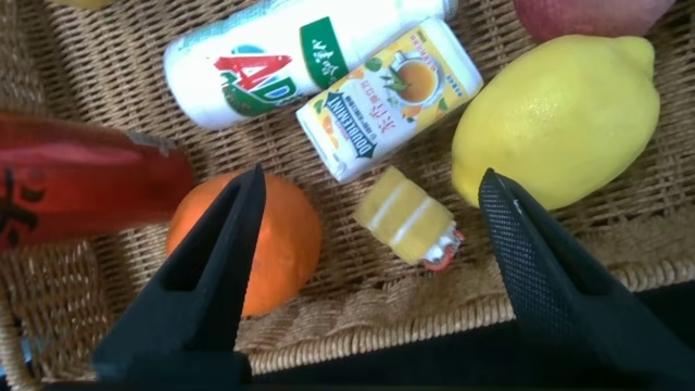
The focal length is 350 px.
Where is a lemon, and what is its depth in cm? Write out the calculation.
Location: (554, 114)
Edge pixels: (556, 38), (556, 209)
Size in the image = 209 − 38 = 171 px
Real size ≈ 6.8 cm
Depth = focal length × real size / size in the image = 350 × 6.8 / 171 = 13.9 cm
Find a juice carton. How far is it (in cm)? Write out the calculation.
Location: (392, 102)
Edge pixels: (316, 150), (463, 49)
Size in the image = √((463 − 316)² + (150 − 49)²) = 178 px
Real size ≈ 8.0 cm
Depth = focal length × real size / size in the image = 350 × 8.0 / 178 = 15.7 cm
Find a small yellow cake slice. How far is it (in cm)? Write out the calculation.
Location: (407, 217)
Edge pixels: (369, 190), (452, 256)
Size in the image = √((452 − 369)² + (256 − 190)²) = 106 px
Real size ≈ 4.3 cm
Depth = focal length × real size / size in the image = 350 × 4.3 / 106 = 14.2 cm
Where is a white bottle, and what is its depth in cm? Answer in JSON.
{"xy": [282, 60], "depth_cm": 16.7}
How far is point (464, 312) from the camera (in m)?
0.14
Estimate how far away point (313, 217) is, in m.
0.18
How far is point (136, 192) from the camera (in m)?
0.18
